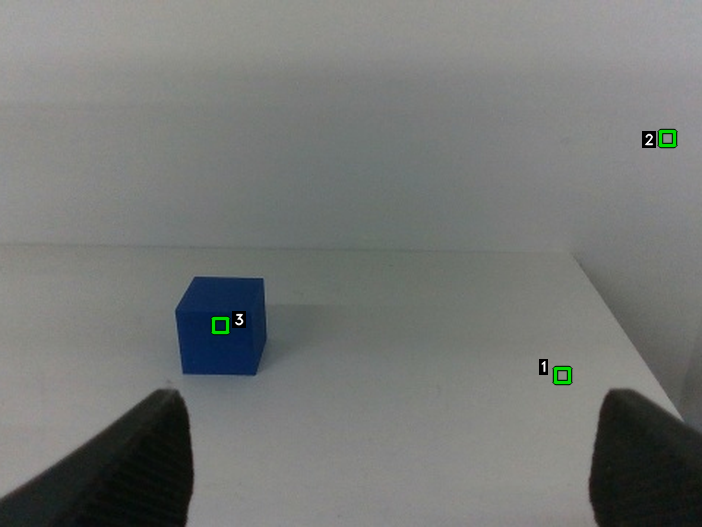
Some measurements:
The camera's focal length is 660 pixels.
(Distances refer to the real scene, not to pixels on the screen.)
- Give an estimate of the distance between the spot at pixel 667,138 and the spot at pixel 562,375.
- Around 27.9 cm, point to point.
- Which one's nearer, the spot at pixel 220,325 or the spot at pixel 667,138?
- That would be the spot at pixel 220,325.
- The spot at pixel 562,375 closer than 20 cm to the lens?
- no
